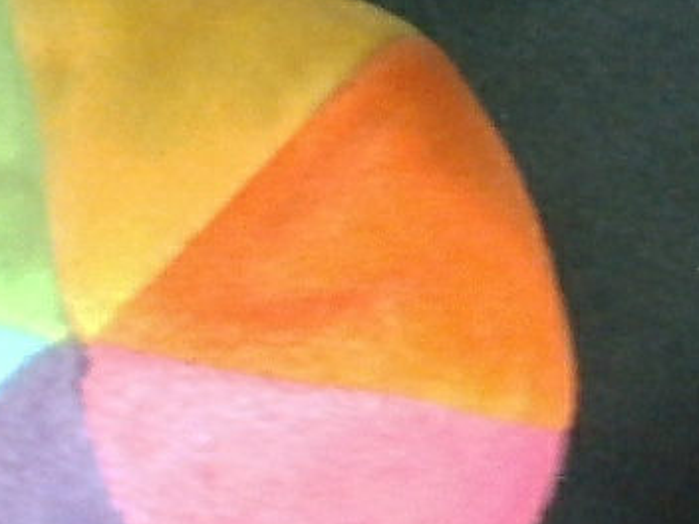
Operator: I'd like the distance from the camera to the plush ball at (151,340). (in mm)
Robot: 122 millimeters.
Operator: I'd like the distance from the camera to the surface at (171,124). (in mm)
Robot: 132 millimeters.
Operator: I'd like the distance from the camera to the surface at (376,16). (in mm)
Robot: 154 millimeters.
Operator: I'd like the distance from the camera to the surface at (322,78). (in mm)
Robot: 140 millimeters.
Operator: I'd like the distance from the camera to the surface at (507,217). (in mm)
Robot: 149 millimeters.
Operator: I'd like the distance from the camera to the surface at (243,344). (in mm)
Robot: 124 millimeters.
